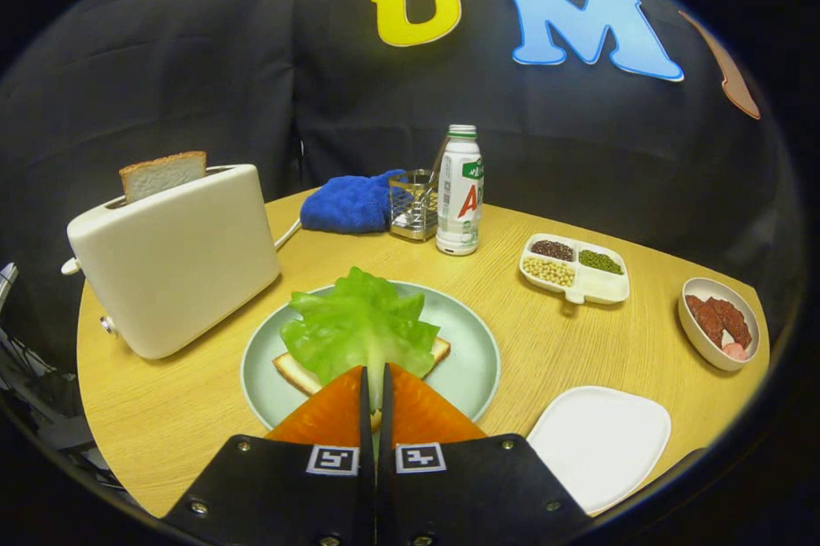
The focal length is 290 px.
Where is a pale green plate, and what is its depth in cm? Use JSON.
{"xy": [463, 377], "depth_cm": 21.0}
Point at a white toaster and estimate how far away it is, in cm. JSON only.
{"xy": [177, 258], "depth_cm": 22.6}
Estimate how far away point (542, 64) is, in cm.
38.5
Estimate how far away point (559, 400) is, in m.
0.17
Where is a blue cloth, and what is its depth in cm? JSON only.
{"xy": [348, 205], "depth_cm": 49.2}
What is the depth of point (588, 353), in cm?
21.4
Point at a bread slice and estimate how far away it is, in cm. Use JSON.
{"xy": [153, 176], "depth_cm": 22.9}
